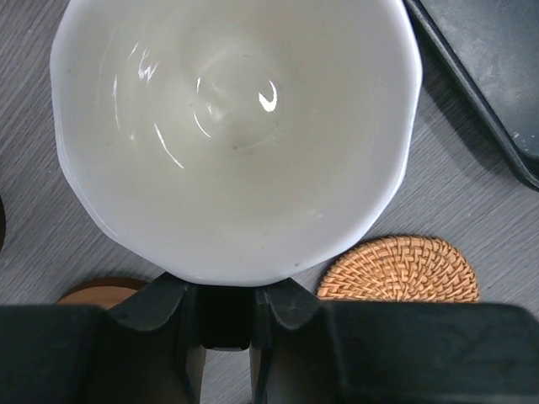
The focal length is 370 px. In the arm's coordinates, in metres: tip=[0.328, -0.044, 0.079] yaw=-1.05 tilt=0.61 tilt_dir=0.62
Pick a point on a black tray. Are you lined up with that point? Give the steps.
Black tray: pixel (511, 44)
Spot straight below the gripper: (226, 247)
Error right in the image: about 0.138 m
Error up in the image: about 0.086 m
Image right, in the arm's axes = (cos(yaw), sin(yaw)) = (cos(-1.05), sin(-1.05)) = (0.498, -0.867)
Image up, in the arm's axes = (-sin(yaw), cos(yaw)) = (0.867, 0.498)
Move = error right * image right + error up * image up = 0.138 * (0.498, -0.867) + 0.086 * (0.867, 0.498) = (0.143, -0.077) m
New position = tip + move = (0.328, -0.044) + (0.143, -0.077) = (0.471, -0.121) m
Distance to move = sqrt(0.143^2 + (-0.077)^2) = 0.162 m
Lined up (within 0.02 m)? 0.162 >= 0.02, so no
